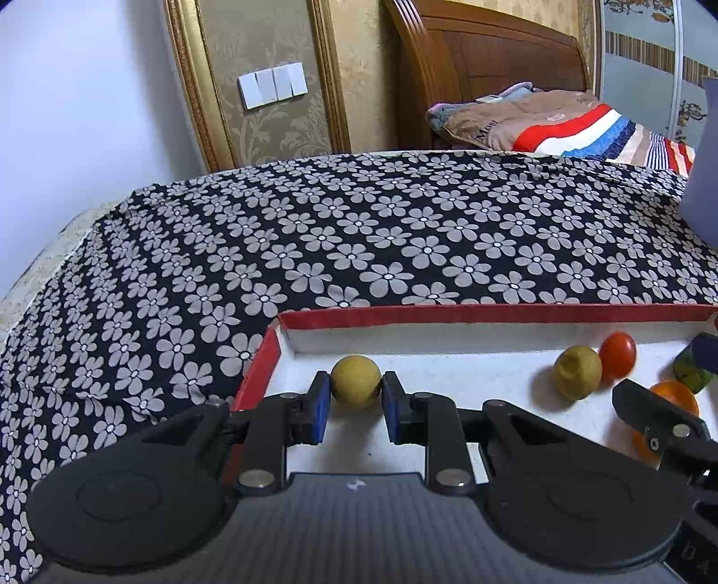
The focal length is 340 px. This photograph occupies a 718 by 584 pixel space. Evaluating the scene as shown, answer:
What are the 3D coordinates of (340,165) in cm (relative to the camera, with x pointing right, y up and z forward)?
(-1.9, 17.9, 42.7)

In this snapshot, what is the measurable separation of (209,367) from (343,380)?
109mm

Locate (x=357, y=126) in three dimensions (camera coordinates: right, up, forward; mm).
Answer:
(7, 533, 939)

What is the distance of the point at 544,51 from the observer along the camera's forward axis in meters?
1.176

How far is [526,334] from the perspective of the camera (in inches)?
6.75

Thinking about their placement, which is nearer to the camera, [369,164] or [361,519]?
[361,519]

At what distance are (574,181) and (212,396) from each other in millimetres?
445

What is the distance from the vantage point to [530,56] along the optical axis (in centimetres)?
112.0

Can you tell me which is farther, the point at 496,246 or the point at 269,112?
the point at 269,112

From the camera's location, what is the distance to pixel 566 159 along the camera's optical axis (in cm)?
38.1

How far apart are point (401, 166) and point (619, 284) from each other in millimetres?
294

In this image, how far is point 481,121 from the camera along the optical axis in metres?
0.804

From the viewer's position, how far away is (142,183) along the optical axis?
0.696m

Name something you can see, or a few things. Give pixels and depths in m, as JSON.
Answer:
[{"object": "round yellow fruit", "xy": [356, 382], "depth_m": 0.145}, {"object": "red-rimmed tray", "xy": [449, 315], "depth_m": 0.171}]

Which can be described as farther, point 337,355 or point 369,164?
point 369,164

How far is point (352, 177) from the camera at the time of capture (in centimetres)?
39.2

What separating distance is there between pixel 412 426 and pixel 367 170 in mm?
371

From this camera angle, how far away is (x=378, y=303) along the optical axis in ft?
0.774
